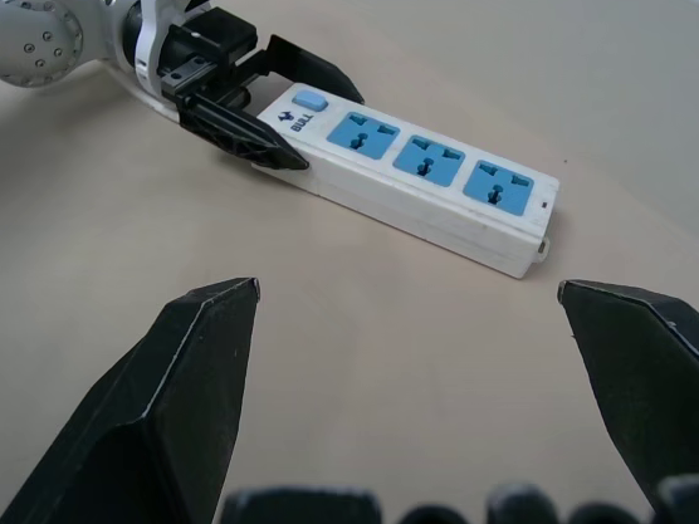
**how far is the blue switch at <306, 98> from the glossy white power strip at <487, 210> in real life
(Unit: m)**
Around 0.129 m, point to point.

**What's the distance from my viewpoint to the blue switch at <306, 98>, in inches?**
I'd estimate 11.9 in.

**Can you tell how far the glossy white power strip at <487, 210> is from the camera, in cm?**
Its depth is about 26.2 cm.

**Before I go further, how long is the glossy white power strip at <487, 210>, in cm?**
Looks like 17.3 cm.

